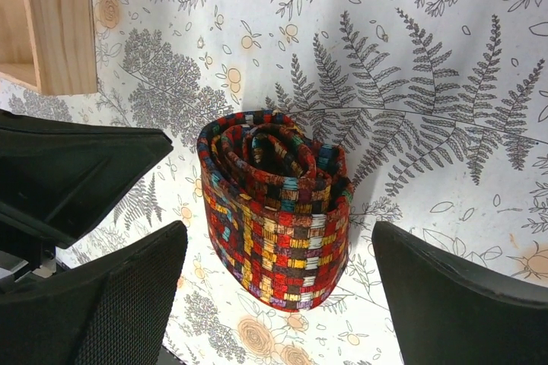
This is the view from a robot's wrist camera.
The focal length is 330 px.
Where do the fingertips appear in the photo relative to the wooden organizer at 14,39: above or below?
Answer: Below
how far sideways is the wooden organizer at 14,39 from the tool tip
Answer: Left: 0.275 meters
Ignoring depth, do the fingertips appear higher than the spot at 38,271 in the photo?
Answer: Yes
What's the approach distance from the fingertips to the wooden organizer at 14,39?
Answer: About 0.247 meters
